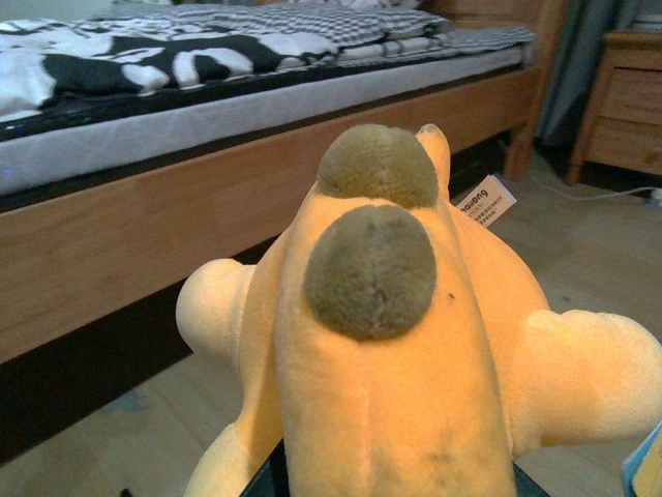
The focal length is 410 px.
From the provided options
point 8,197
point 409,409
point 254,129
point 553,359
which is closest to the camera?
point 409,409

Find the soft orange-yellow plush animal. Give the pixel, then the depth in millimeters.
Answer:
(393,361), 66 millimeters

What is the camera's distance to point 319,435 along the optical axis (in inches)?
2.59

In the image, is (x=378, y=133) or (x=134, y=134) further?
(x=134, y=134)

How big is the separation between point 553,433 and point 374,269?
3.66 inches

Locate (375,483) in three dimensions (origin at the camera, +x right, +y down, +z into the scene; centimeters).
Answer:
(0.7, 3.5, 6.2)

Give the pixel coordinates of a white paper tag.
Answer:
(485, 199)

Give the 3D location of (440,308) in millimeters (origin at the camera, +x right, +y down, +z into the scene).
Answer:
(19, 10, 72)

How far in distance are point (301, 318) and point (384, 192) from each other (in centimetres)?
3.1

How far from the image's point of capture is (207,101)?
561 millimetres

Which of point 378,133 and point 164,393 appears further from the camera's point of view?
point 164,393

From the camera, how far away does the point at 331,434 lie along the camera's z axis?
0.065m

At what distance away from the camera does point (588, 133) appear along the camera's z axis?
1532 millimetres

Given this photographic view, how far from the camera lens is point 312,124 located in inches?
27.13

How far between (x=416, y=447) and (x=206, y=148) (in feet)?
1.892

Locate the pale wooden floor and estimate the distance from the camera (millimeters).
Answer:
(92, 445), 657 millimeters

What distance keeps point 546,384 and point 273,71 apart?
64.7 centimetres

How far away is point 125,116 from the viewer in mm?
491

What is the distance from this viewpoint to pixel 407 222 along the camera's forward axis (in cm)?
7.0

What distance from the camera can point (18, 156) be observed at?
0.424 m
